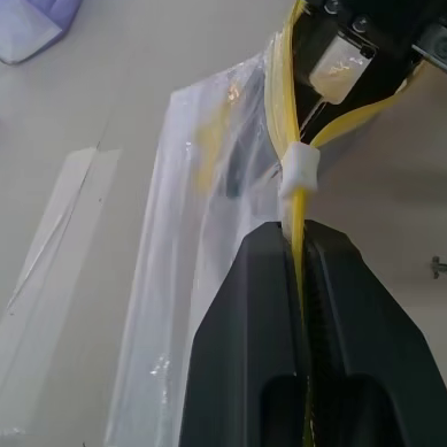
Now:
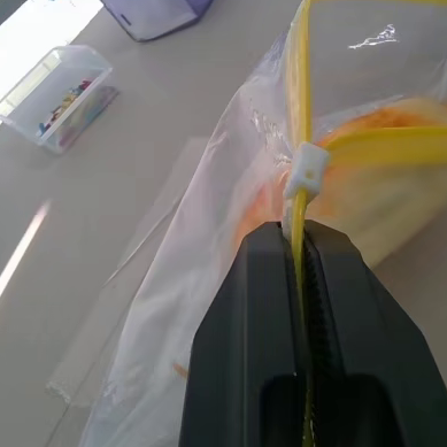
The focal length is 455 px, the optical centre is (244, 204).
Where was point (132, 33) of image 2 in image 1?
[2, 57]
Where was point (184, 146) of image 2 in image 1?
[63, 161]
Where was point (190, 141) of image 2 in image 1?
[68, 155]
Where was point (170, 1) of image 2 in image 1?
[31, 19]
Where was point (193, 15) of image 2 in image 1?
[58, 29]
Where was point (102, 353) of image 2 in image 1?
[6, 381]
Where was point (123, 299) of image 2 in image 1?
[21, 323]
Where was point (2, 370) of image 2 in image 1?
out of view
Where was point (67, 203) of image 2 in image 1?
out of view
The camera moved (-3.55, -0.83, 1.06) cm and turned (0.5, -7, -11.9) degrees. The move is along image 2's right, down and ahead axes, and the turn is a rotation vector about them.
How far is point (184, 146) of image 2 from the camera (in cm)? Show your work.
Same point in image 1: (63, 161)
Lens distortion: small
With the camera's turn undone = (63, 161) rotated by (-0.5, 7, 11.9) degrees = (136, 137)
Parallax in x = 136 - 184 = -48 px
Pixels from centre = 136 - 244 = -108 px
Depth = (focal length * move right - pixels from centre * move ahead) / parallax = (455 * (-3.55) - (-108) * 1.06) / (-48) = (-1615.25 - (-114.48)) / (-48) = -1500.77 / (-48) = 31.3 cm
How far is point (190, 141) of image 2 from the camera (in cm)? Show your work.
Same point in image 1: (68, 155)
Lens distortion: small
With the camera's turn undone = (68, 155) rotated by (-0.5, 7, 11.9) degrees = (142, 132)
Parallax in x = 142 - 190 = -48 px
Pixels from centre = 142 - 244 = -102 px
Depth = (focal length * move right - pixels from centre * move ahead) / parallax = (455 * (-3.55) - (-102) * 1.06) / (-48) = (-1615.25 - (-108.12)) / (-48) = -1507.13 / (-48) = 31.4 cm
